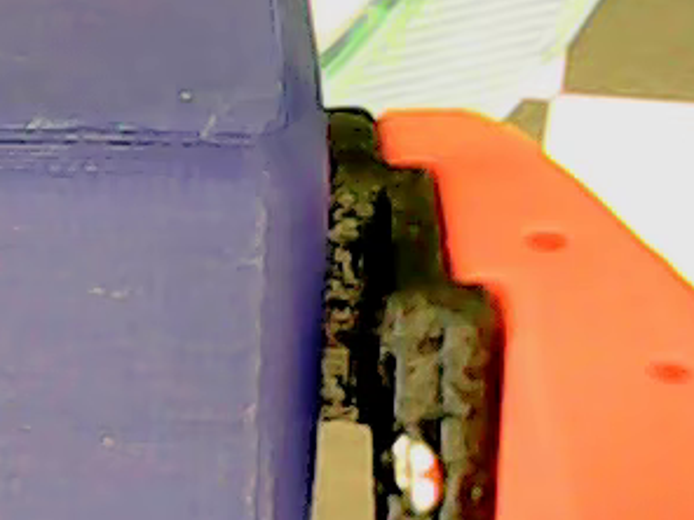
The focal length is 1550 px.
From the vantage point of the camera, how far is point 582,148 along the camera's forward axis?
0.076 metres

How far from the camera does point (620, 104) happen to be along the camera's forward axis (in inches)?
2.96

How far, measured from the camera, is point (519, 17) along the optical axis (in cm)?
7.2

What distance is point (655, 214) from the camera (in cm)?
7.8
